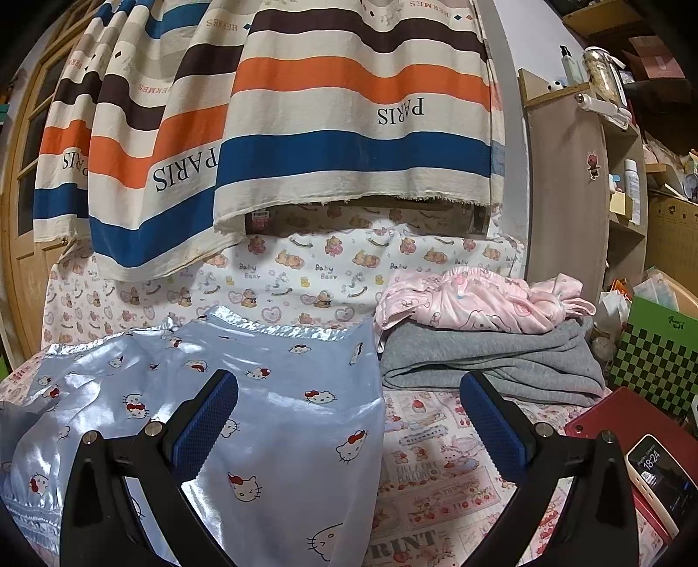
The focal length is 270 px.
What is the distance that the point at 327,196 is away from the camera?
0.363 meters

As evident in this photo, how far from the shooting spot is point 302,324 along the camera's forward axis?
1.501ft

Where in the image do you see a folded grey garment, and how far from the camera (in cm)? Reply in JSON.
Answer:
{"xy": [489, 362], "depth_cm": 25.1}

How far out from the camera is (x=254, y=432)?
0.198 meters

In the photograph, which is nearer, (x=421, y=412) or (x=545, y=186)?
(x=421, y=412)

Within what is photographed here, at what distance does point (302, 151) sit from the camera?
339 mm

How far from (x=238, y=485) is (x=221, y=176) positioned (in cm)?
34.4

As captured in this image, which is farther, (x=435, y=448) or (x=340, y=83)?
(x=340, y=83)

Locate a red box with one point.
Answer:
[611,419]

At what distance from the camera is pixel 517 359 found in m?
0.242

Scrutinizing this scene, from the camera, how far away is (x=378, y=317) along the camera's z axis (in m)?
0.293

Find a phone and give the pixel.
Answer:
[663,480]

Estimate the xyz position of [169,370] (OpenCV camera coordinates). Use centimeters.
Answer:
(-20.0, 8.6, 24.2)

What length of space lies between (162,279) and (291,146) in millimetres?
334

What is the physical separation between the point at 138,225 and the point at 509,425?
1.584 ft

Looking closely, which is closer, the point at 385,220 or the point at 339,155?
the point at 339,155

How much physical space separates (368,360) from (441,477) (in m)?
0.144

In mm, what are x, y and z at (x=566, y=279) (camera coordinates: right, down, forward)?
(294, -19, 275)

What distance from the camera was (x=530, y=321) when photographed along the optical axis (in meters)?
0.237

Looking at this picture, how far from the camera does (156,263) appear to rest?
13.70 inches
